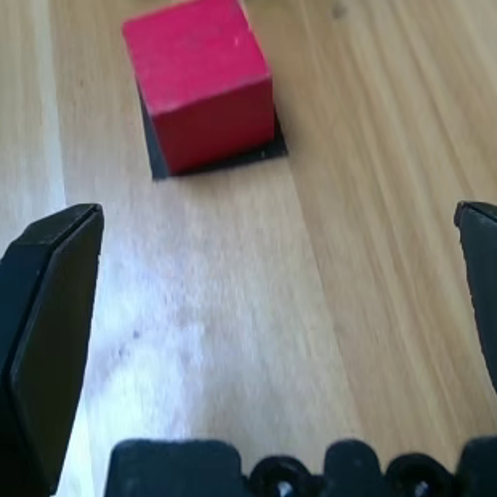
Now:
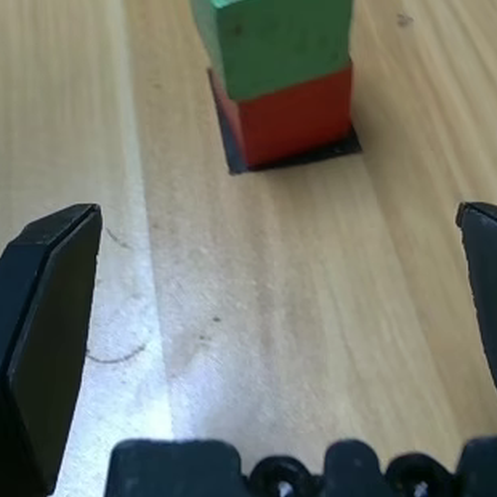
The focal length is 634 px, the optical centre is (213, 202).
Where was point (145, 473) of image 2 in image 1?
on the gripper
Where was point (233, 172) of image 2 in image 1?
[156, 179]
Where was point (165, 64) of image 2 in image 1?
[91, 59]
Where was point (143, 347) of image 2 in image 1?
hidden
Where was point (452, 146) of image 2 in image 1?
[379, 150]
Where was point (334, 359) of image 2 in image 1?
[250, 375]
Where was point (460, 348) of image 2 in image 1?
[374, 363]
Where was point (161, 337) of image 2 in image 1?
hidden
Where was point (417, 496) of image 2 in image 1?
on the gripper
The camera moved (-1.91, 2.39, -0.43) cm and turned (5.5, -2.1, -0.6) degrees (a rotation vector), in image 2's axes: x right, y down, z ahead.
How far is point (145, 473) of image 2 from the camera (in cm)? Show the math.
In image 1: it moves with the camera, so can't triangulate
Depth ~ 6.2 cm
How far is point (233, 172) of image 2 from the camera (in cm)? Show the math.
In image 1: (156, 179)
Lens distortion: small
Corrected for the turn = (156, 179) rotated by (-5.5, 2.1, 0.6) degrees = (179, 239)
Shift in y = 239 - 172 = 67 px
Pixels from centre = 239 - 202 = 37 px
Depth = (focal length * move down - pixels from centre * move ahead) / shift = (634 * 2.39 - 37 * (-0.43)) / 67 = (1515.26 - (-15.91)) / 67 = 1531.17 / 67 = 22.9 cm
